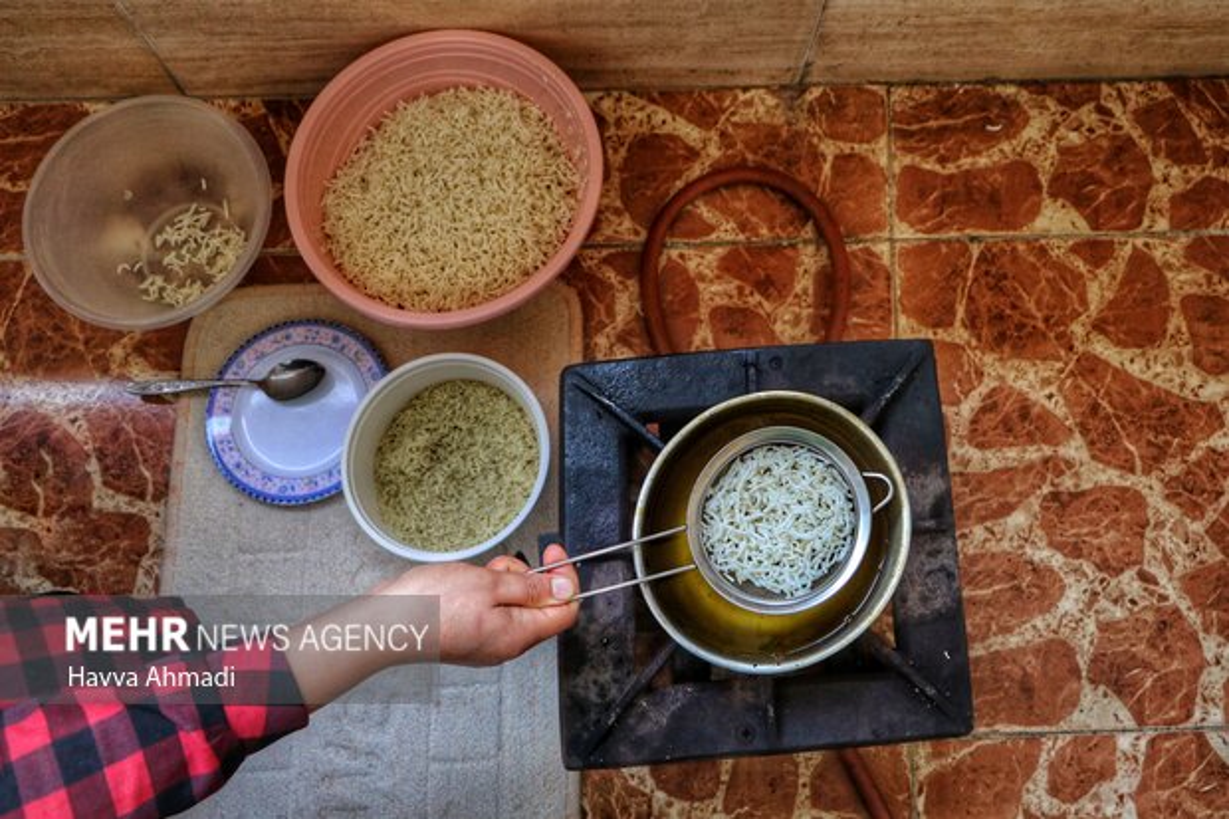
Operator: I want to know how far the white ceramic bowl at (385, 415) is from the point at (962, 38). A rough figure will do. Spell it out.
Robot: Sixty-five centimetres
Operator: Quick one: depth of the point at (40, 342)? A rough figure will do. Spell it out.
Robot: One hundred fifty-three centimetres
Operator: In terms of depth, which comes first from the camera: the patterned ceramic plate at (290, 427) or the metal strainer at (750, 589)?
Robot: The metal strainer
